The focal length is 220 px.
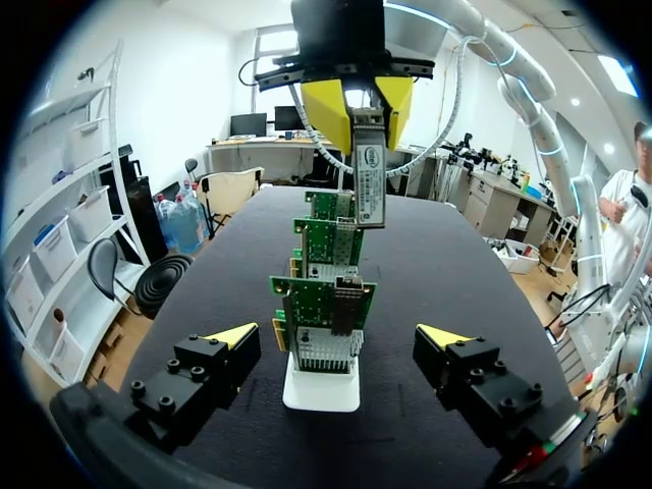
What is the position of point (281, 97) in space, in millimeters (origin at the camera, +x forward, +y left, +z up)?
(2527, 805, 2255)

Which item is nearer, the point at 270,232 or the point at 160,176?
the point at 270,232

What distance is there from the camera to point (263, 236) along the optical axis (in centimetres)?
43.5

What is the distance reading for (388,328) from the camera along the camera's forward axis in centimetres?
27.2

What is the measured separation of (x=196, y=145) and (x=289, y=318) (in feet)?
9.411

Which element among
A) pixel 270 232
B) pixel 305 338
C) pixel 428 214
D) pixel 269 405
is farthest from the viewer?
pixel 428 214

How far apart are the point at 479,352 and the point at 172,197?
253.2cm

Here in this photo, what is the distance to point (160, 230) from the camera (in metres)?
1.342

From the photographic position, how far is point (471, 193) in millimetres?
1774

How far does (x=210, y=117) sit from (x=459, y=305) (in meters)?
3.185

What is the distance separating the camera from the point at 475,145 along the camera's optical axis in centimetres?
231.8

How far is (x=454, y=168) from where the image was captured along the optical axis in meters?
2.069

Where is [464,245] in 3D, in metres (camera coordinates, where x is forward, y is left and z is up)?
(0.474, -0.324, 0.010)

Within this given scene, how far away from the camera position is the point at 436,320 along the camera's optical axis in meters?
0.284

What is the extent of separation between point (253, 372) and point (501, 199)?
6.982 feet

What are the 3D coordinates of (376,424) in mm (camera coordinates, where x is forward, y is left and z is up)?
(163, -42, -181)

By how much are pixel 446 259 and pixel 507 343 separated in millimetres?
226

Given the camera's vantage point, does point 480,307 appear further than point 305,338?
Yes

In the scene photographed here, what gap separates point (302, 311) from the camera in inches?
5.57

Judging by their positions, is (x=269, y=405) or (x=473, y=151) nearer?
(x=269, y=405)

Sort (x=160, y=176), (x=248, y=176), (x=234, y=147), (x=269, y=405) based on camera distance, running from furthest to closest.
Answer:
(x=234, y=147)
(x=160, y=176)
(x=248, y=176)
(x=269, y=405)

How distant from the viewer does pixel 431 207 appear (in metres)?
0.658

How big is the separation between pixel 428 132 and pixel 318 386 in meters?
3.178
